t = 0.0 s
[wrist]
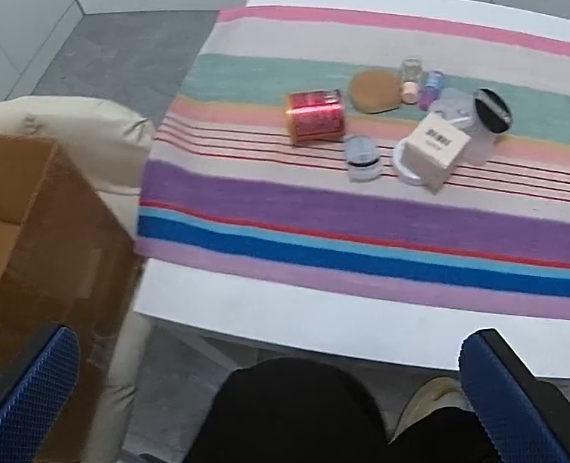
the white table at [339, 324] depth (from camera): 43.5 cm
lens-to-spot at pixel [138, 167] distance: 53.2 cm
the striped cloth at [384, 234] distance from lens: 46.8 cm
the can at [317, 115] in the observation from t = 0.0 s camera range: 48.1 cm
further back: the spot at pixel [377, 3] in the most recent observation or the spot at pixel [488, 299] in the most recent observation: the spot at pixel [377, 3] in the most recent observation
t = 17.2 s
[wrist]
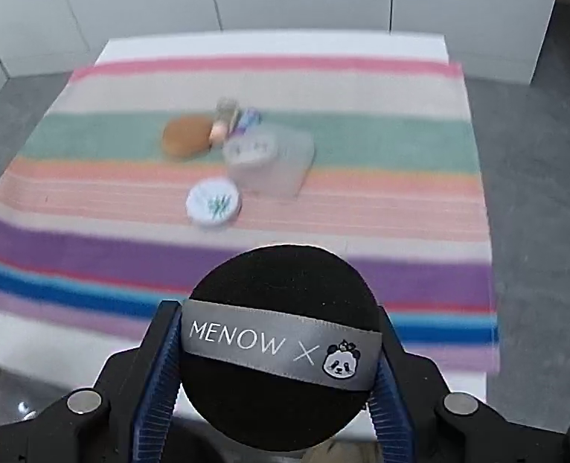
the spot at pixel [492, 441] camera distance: 6.6 cm
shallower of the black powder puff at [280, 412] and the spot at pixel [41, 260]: the black powder puff at [280, 412]
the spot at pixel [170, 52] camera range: 65.1 cm
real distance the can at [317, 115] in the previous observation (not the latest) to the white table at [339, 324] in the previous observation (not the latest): 21.9 cm
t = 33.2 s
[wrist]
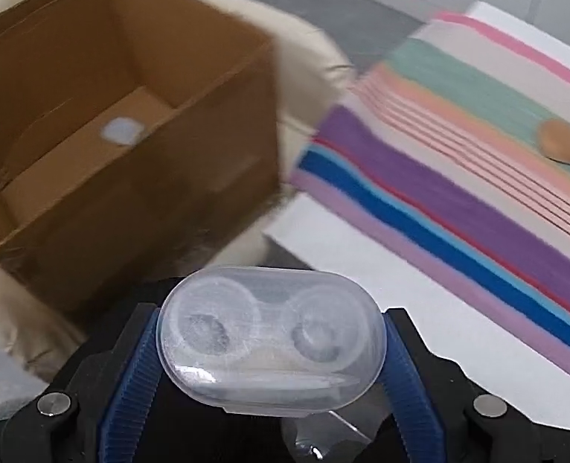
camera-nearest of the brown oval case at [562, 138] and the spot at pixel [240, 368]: the spot at pixel [240, 368]
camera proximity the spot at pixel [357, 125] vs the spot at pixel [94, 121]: the spot at pixel [357, 125]
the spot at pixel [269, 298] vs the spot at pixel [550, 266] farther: the spot at pixel [550, 266]
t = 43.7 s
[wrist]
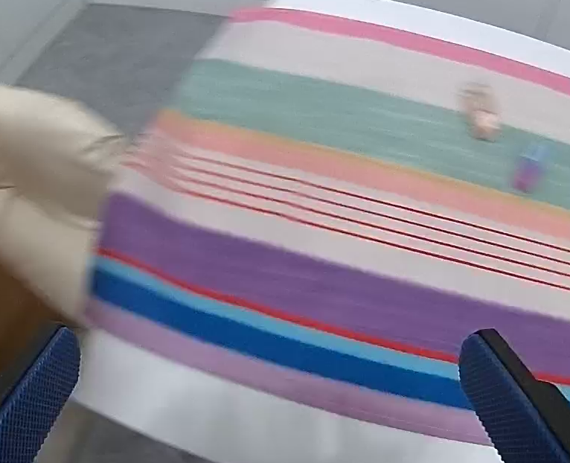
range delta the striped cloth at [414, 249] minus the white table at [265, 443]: 6.7 cm
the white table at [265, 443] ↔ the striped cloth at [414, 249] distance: 18.9 cm
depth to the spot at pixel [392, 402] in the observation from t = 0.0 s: 82.8 cm
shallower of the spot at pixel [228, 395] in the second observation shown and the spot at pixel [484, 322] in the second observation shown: the spot at pixel [228, 395] in the second observation shown
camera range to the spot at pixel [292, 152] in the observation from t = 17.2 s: 48.6 cm
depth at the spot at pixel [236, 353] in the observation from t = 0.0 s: 69.5 cm
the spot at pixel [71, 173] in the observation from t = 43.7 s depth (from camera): 37.7 cm
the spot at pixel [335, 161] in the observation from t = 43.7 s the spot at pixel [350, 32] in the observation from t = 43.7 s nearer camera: the spot at pixel [335, 161] in the observation from t = 43.7 s
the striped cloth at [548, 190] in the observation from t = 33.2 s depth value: 46.4 cm
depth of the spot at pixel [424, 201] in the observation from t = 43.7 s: 38.4 cm
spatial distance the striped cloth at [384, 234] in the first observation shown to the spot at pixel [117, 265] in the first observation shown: 28.9 cm
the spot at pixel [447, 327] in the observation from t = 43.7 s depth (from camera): 33.0 cm
